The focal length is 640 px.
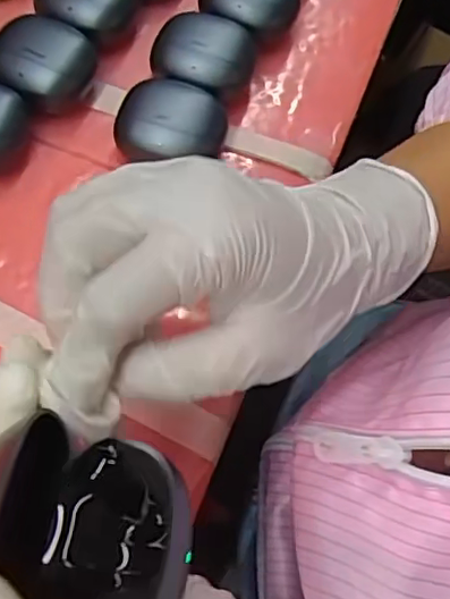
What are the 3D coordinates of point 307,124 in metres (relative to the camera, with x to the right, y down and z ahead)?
(0.046, -0.099, 0.366)

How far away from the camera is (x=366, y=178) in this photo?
258mm

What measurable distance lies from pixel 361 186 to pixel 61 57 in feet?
0.588

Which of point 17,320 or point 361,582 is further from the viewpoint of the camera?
point 17,320

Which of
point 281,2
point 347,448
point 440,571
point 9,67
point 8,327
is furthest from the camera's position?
point 281,2

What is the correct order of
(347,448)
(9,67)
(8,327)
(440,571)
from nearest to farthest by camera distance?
(440,571)
(347,448)
(8,327)
(9,67)

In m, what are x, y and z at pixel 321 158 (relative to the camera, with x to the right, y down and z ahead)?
(0.053, -0.079, 0.361)

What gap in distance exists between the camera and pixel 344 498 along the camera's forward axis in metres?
0.219

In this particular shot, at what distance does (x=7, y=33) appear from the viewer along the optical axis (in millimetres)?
332

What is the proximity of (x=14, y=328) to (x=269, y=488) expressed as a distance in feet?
0.482

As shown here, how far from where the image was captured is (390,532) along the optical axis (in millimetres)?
207

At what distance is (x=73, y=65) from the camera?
13.12 inches

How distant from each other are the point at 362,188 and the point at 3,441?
0.535 feet

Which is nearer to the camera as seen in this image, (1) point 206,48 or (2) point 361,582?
(2) point 361,582

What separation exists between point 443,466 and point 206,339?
8.5 cm

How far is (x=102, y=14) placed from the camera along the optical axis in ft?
1.136

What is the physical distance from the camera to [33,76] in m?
0.327

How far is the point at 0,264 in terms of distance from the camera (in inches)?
12.18

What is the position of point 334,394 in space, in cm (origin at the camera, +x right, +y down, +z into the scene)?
(4.4, 3.8, 26.1)

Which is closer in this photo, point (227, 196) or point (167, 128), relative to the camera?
point (227, 196)

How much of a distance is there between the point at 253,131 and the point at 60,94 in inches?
4.24

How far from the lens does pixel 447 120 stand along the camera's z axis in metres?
0.308

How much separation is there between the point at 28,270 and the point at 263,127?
15.3cm
